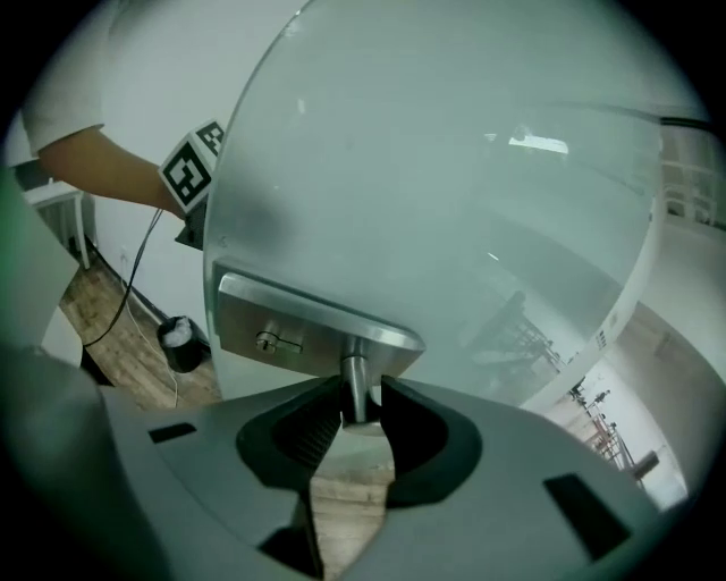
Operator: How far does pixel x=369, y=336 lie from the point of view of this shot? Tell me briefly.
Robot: I'd estimate 12.7 cm.
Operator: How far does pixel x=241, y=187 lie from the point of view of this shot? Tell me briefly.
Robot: I'd estimate 7.5 cm.
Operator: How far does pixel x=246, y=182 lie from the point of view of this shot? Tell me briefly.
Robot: I'd estimate 7.4 cm.
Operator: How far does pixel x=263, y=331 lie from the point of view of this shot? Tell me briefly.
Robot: I'd estimate 11.8 cm.
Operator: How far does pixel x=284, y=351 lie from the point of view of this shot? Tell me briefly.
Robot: I'd estimate 12.8 cm.
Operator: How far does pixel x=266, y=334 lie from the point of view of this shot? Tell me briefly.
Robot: I'd estimate 11.8 cm.
